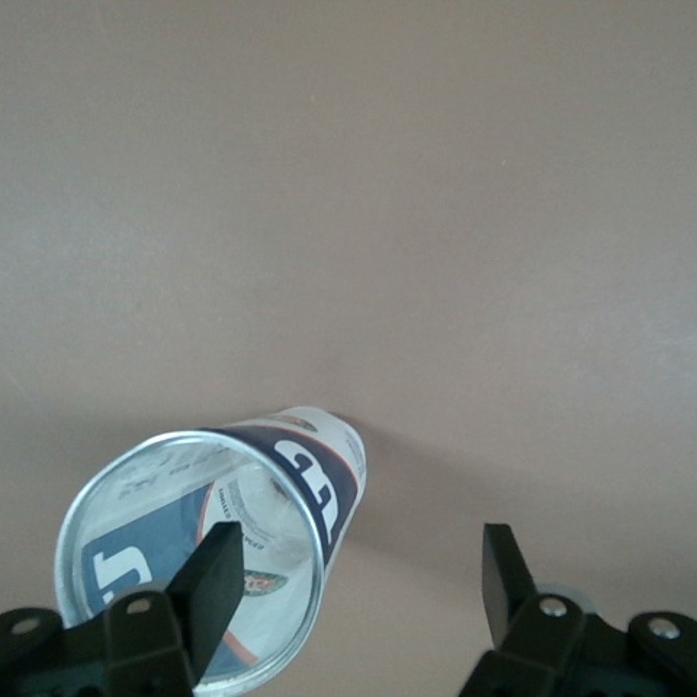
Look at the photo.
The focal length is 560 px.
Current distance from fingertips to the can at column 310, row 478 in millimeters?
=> Roughly 43 mm
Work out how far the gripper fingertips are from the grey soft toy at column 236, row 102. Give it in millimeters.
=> No grey soft toy in view, so I can't say.
